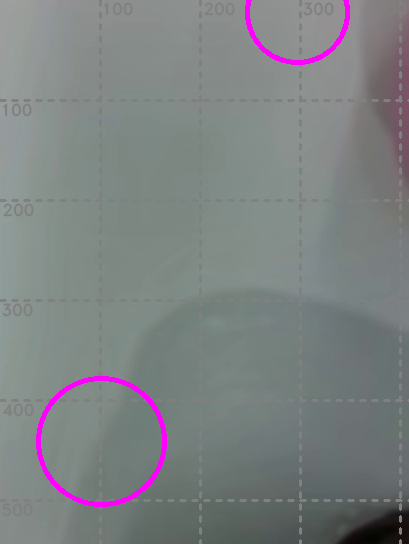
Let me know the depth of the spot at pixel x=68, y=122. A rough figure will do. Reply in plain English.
It's about 24 cm away.

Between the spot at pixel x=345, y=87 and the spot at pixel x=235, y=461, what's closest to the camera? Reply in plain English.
The spot at pixel x=345, y=87 is the nearer one.

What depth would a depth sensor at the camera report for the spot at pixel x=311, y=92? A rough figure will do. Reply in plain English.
That's 22 cm.

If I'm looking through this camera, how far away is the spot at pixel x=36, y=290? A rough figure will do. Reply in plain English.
The camera is 26 cm from the spot at pixel x=36, y=290.

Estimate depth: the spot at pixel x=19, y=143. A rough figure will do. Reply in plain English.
About 25 cm from the camera.

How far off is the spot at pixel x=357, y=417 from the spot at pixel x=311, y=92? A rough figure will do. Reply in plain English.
Close to 8 cm.

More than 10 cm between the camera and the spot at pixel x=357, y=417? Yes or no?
yes

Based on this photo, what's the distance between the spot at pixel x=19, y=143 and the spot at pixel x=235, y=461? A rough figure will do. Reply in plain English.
Straight line: 10 cm.

